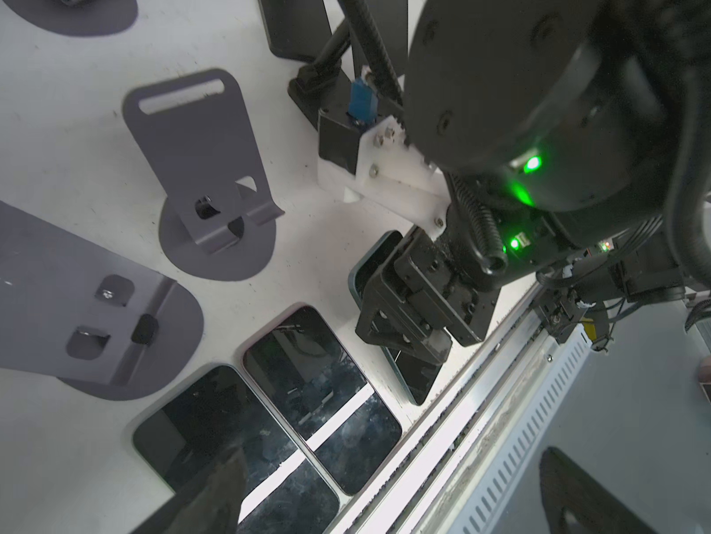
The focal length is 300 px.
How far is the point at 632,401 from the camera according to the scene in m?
0.422

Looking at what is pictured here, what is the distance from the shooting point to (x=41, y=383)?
0.657ft

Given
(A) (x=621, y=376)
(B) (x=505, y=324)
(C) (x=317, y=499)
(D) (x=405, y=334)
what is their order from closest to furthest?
(D) (x=405, y=334)
(C) (x=317, y=499)
(B) (x=505, y=324)
(A) (x=621, y=376)

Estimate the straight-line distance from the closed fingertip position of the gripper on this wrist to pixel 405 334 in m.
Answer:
0.096

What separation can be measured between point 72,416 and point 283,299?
148 mm

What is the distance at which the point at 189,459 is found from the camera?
212 mm

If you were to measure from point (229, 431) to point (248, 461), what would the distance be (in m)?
0.026

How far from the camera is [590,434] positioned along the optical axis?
370 mm

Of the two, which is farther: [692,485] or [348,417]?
[692,485]

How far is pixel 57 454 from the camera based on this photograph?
0.194 metres

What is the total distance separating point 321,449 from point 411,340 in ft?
0.442

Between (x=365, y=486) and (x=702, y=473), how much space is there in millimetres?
657

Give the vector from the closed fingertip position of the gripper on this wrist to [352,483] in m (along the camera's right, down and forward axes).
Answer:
(-0.011, 0.117, 0.155)

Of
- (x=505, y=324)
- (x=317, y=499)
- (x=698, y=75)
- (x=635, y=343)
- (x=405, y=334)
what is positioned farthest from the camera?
(x=635, y=343)

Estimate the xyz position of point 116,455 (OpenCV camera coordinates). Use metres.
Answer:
(-0.155, 0.116, 0.202)

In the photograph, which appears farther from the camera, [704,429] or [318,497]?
[704,429]

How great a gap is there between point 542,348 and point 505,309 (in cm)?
7.4

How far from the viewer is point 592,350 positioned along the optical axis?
412 mm

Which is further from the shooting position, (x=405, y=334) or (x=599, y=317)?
(x=599, y=317)

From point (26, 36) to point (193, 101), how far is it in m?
0.186

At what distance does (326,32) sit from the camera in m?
0.359

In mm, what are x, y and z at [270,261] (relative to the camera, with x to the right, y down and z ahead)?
(-73, -2, 273)

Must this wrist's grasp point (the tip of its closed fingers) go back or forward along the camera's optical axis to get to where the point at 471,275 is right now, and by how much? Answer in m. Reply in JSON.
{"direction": "forward", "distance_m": 0.071}

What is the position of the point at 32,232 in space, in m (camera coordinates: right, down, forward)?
(-0.139, -0.013, 0.144)

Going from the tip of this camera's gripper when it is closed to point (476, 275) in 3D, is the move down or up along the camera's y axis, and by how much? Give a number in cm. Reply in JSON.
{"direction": "up", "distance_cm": 5.2}

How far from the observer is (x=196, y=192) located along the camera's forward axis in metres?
0.190

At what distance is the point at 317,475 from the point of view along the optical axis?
238 mm
